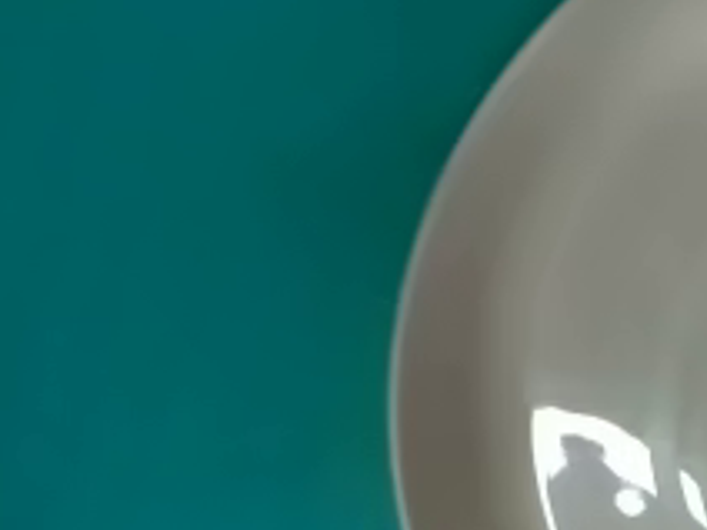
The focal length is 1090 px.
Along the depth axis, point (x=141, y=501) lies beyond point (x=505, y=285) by six centimetres.
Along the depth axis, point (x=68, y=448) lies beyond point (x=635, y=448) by six centimetres.
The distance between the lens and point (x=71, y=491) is twenty-five centimetres.
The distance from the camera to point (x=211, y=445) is twenty-two centimetres.
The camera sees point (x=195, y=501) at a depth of twenty-three centimetres.
